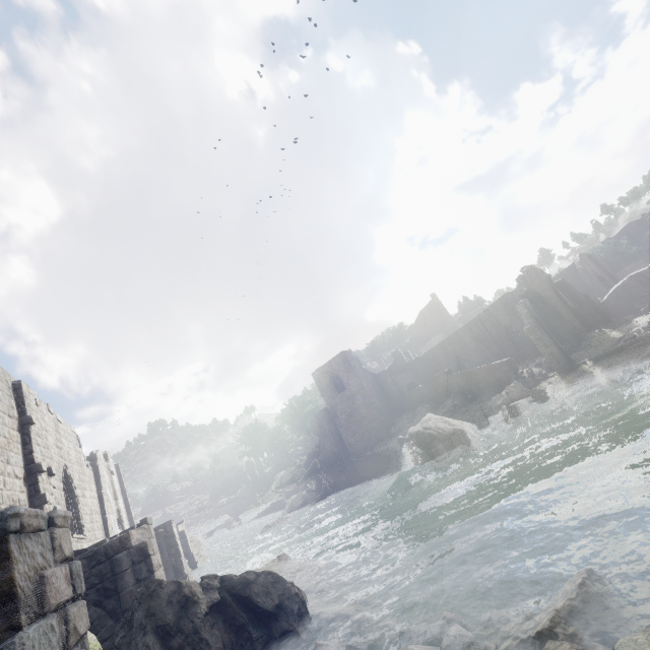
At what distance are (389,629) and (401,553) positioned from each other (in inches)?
193

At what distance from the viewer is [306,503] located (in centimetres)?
3353

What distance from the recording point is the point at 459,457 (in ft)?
65.1

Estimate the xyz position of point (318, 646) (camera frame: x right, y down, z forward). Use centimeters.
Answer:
(-13, 643, 650)

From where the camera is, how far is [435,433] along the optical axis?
20891mm

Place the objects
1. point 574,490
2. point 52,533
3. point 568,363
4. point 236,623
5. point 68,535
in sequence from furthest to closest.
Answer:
1. point 568,363
2. point 574,490
3. point 236,623
4. point 68,535
5. point 52,533

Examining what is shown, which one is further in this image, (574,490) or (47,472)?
(47,472)

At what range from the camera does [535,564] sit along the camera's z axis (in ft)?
25.7

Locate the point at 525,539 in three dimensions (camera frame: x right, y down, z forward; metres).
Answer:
(5.75, 6.16, 9.32)

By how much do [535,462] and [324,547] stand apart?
11.4 meters

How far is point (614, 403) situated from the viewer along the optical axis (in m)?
16.0

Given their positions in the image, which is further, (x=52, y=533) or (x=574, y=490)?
(x=574, y=490)

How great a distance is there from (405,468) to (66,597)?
2424cm

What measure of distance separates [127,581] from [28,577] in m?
8.47

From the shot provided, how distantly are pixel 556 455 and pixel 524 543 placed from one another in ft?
25.8

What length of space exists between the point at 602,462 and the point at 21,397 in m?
21.4

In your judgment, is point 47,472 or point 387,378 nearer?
point 47,472

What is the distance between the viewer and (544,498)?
11.3 m

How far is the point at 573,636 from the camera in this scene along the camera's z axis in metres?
4.23

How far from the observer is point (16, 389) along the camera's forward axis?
1212 cm

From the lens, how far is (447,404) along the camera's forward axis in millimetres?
31031

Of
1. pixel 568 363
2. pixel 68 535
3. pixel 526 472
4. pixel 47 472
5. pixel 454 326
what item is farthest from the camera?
pixel 454 326

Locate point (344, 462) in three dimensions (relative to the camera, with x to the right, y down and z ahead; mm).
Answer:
(2390, 16607, 39219)
